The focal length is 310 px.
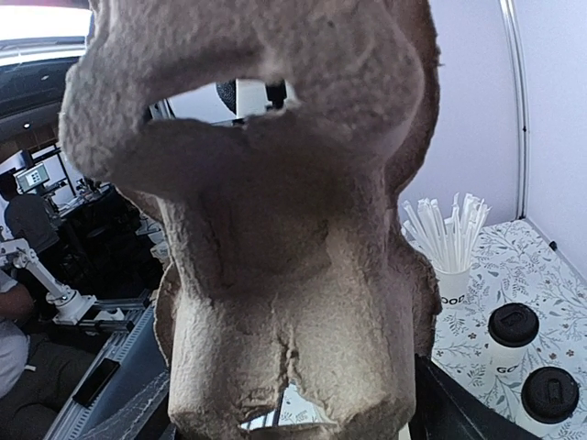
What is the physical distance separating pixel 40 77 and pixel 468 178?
450.6cm

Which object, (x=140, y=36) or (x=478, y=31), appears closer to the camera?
(x=140, y=36)

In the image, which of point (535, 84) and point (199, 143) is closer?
point (199, 143)

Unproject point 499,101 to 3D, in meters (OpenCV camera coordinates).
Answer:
(0.585, -0.334, 0.721)

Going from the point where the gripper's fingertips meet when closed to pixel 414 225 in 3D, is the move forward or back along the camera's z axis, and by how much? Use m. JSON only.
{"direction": "forward", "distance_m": 0.504}

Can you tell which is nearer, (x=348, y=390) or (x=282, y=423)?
(x=348, y=390)

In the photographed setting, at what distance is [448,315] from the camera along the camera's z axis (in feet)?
1.943

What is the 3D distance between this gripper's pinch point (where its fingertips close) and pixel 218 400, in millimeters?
35

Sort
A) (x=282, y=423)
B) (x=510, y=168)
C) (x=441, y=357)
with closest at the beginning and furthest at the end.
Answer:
(x=282, y=423)
(x=441, y=357)
(x=510, y=168)

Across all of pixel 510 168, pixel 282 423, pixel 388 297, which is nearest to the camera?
pixel 388 297

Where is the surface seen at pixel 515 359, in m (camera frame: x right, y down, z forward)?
(0.359, 0.232, 0.387)

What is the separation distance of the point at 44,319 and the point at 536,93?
185.0 centimetres

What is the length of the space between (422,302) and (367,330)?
32 millimetres

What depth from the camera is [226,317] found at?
0.073 meters

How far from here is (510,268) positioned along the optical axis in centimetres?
64.6

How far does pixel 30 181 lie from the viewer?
8.482ft

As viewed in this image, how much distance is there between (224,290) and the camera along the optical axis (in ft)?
0.246

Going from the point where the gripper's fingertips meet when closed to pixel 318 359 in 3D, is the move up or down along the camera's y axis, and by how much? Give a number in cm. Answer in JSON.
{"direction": "up", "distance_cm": 1.9}

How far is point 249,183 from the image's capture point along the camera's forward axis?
0.225ft

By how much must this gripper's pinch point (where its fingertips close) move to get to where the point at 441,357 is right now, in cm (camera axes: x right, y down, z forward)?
(27.6, 21.3, 41.4)

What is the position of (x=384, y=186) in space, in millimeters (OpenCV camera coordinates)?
(21, -7, 70)

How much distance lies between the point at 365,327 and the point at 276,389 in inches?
1.03

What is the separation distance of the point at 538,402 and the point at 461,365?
0.710 feet

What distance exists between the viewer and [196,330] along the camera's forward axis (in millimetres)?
72

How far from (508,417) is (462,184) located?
0.677 meters

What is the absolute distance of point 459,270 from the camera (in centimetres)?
56.5

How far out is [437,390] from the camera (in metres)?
0.069
